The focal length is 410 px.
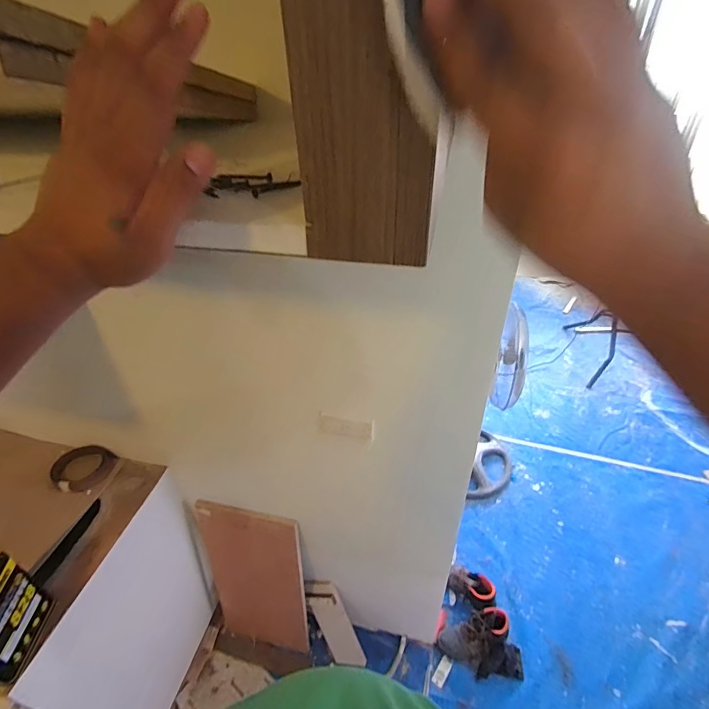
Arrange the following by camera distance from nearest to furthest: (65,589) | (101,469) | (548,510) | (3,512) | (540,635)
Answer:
(65,589) < (3,512) < (101,469) < (540,635) < (548,510)

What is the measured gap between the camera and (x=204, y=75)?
42.0cm

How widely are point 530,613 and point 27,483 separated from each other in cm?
179.2

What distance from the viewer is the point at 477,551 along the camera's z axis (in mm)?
1820

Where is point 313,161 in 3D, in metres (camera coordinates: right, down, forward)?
(-0.022, -0.104, 0.221)

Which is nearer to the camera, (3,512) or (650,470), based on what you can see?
(3,512)

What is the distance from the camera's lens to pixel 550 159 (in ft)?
0.492

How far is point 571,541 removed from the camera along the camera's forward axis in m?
1.822

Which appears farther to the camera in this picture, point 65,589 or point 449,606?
point 449,606

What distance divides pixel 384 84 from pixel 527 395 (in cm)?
262.6

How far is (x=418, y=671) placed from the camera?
4.914 feet

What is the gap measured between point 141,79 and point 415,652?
1.850 metres

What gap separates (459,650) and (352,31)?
1.842 meters

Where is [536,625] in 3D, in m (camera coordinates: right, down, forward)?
(0.701, 1.044, 1.581)

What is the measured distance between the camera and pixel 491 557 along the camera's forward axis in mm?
1791

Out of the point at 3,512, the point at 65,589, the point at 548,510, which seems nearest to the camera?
the point at 65,589

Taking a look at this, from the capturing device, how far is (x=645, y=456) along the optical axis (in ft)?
6.891

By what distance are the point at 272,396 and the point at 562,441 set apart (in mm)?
1748

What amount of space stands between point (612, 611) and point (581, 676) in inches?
11.13

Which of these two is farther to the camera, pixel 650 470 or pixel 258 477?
pixel 650 470

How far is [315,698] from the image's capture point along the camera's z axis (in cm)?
33.9

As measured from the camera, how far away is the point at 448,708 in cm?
141.8

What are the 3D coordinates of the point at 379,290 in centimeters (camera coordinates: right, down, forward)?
(6.7, -17.1, 109.1)
